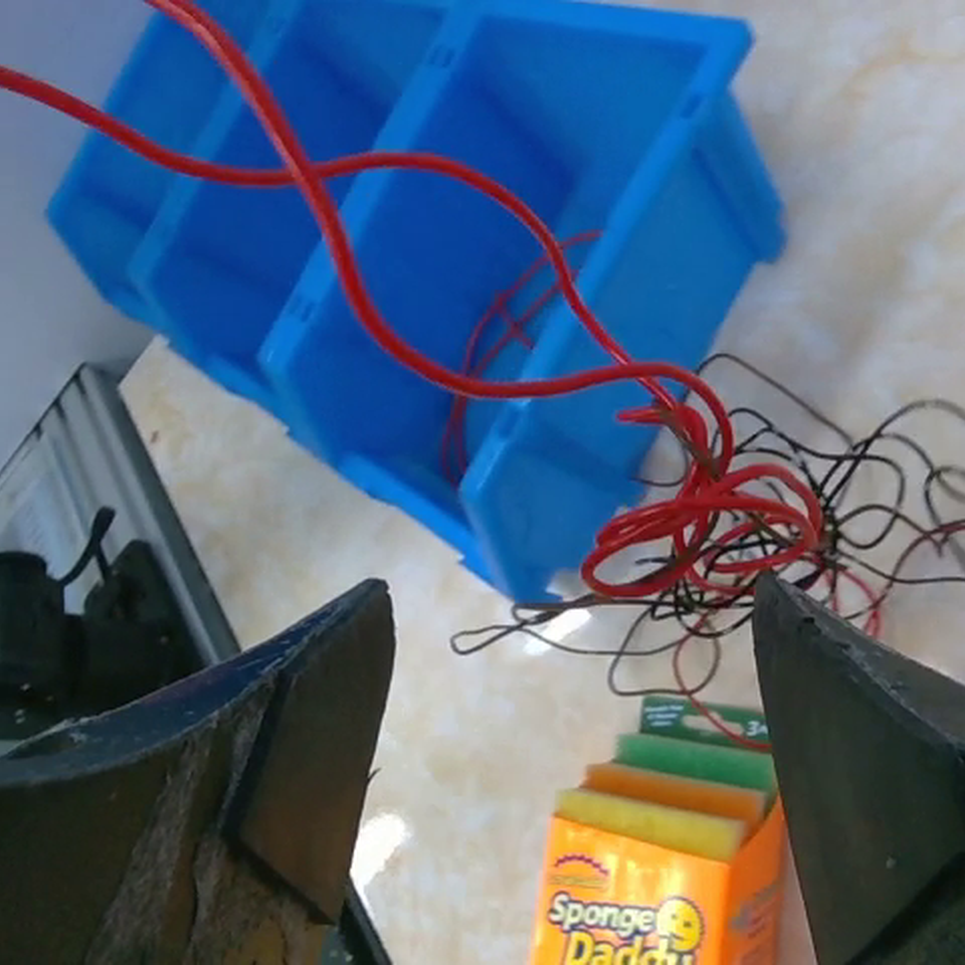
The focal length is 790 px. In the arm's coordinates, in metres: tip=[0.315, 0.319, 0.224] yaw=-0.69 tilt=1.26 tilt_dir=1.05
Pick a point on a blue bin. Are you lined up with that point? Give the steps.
Blue bin: pixel (598, 109)
Where the gripper would land if lowered straight down: (816, 690)
Offset right in the image ≈ -0.062 m
Offset up in the image ≈ 0.270 m
Image right, in the arm's axes = (cos(yaw), sin(yaw)) = (cos(-0.69), sin(-0.69)) = (0.771, -0.637)
Image up, in the arm's axes = (-sin(yaw), cos(yaw)) = (0.637, 0.771)
Move = offset right × image right + offset up × image up = -0.062 × (0.771, -0.637) + 0.270 × (0.637, 0.771) = (0.124, 0.248) m
Goal = tip + move = (0.315, 0.319) + (0.124, 0.248) = (0.439, 0.567) m
Length of the move = √(0.124² + 0.248²) = 0.277 m
Lined up (within 0.02 m)? 0.277 ≥ 0.02, so no
